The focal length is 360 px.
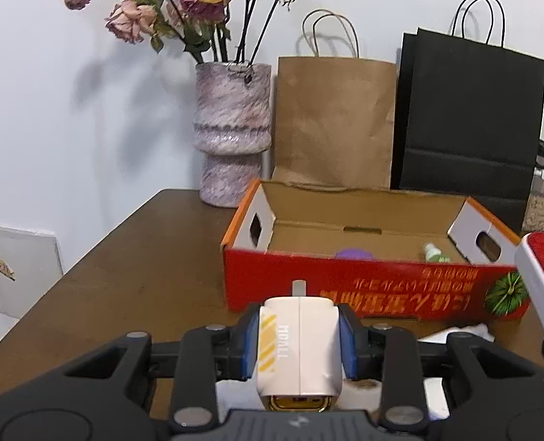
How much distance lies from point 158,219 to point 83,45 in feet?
1.462

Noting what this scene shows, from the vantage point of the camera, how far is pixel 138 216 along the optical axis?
0.560m

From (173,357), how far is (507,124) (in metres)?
0.610

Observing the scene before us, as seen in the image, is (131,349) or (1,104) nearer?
(131,349)

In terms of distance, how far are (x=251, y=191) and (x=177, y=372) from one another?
15.32 inches

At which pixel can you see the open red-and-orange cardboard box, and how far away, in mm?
(370, 282), 312 mm

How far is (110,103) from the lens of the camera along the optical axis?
679 mm

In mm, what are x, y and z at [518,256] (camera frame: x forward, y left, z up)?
(225, -184, -27)

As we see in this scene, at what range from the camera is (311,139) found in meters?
0.597

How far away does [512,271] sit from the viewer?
11.63 inches

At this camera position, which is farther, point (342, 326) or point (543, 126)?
point (543, 126)

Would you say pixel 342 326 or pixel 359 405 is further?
pixel 359 405

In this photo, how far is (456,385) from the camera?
75 millimetres

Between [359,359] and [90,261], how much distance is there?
0.412 metres

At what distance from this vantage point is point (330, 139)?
585 mm

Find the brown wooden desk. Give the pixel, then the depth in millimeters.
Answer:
(109, 277), 387 millimeters

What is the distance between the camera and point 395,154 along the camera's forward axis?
578 millimetres

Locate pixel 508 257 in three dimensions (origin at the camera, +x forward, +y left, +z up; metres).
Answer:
(0.357, -0.276, -0.044)

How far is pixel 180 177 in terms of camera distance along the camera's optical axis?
2.359 ft
